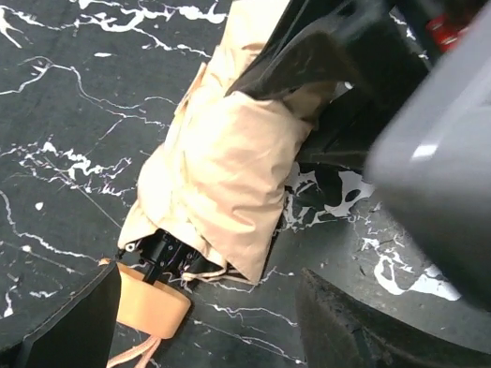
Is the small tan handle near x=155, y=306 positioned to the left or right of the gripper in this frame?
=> left
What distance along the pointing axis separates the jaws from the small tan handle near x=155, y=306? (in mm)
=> approx. 17 mm
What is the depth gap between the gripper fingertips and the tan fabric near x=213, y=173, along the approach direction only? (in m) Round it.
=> approx. 0.05 m
